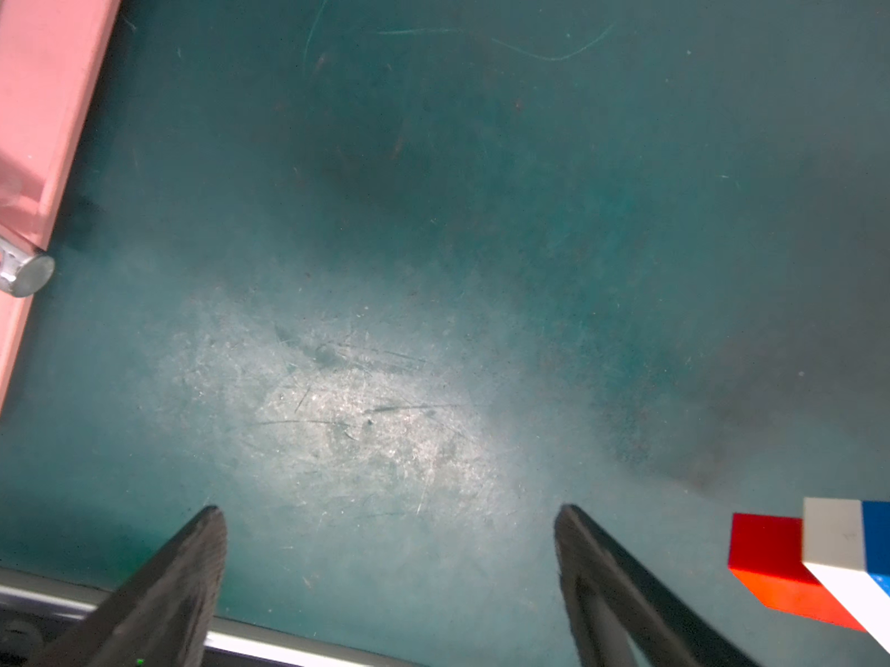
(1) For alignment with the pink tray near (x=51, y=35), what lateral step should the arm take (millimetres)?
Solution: Roughly 118 mm left.
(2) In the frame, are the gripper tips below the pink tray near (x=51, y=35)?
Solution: Yes.
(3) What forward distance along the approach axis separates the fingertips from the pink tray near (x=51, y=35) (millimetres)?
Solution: 96 mm.
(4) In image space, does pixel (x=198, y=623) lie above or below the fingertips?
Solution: Pixel (x=198, y=623) appears below the fingertips in the image.
